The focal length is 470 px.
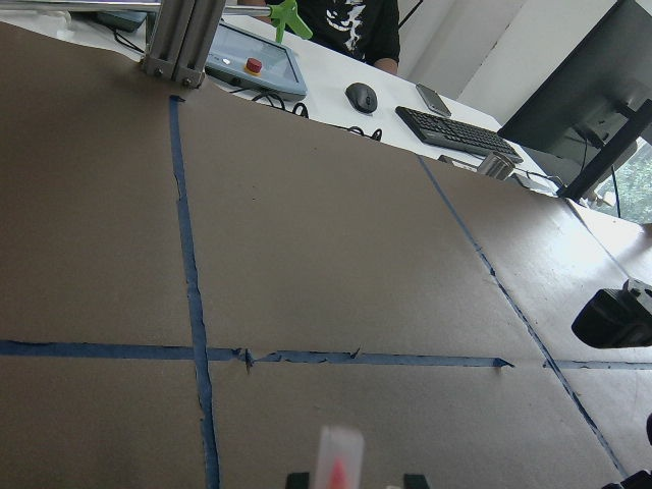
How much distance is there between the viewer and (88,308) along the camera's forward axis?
31.0 cm

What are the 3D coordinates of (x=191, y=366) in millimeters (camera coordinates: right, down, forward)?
(-90, 79, 316)

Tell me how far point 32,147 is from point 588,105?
3.345 ft

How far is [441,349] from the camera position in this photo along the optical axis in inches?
17.81

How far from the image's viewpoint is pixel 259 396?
12.71 inches

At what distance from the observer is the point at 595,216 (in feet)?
3.361

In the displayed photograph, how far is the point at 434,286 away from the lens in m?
0.526

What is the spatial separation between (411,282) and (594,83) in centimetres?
71.9

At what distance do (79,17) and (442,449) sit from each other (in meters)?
0.849

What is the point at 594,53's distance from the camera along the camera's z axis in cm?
87.6

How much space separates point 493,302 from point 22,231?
0.477 metres

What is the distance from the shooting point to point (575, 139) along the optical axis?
107.4 cm

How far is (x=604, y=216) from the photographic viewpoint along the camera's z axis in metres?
1.059

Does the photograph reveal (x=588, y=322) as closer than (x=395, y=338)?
Yes

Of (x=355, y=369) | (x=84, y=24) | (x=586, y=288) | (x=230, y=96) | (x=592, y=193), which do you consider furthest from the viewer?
(x=592, y=193)

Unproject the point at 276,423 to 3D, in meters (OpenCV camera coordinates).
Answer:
(-0.033, 0.117, 0.315)

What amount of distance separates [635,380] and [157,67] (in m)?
0.690

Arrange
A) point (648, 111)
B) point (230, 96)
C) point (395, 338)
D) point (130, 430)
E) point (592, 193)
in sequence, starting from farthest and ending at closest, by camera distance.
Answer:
point (592, 193), point (648, 111), point (230, 96), point (395, 338), point (130, 430)

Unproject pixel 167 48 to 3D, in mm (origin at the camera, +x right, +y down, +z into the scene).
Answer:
(-179, -224, 532)

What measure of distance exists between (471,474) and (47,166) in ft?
1.353

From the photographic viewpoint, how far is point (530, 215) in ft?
2.744

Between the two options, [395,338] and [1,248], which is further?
[395,338]
